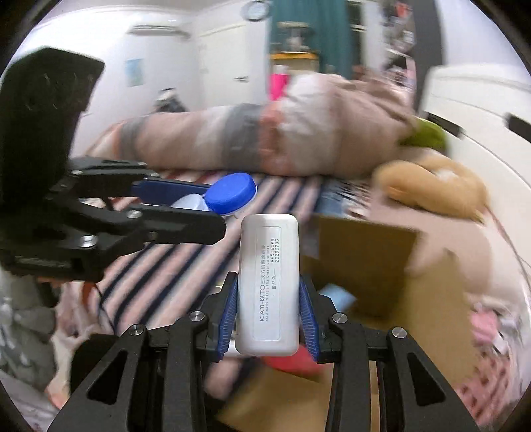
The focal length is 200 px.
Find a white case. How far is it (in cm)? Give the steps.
Position in the image: (268, 279)
Edge pixels: (238, 284), (299, 285)
Apparent size = √((299 - 238)² + (285 - 284)²) = 61 px
Real size ≈ 3.1 cm
Depth = focal length × real size / apparent size = 200 × 3.1 / 61 = 10.2 cm
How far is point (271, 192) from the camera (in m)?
0.623
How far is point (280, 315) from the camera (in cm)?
9.4
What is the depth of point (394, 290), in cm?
22.9
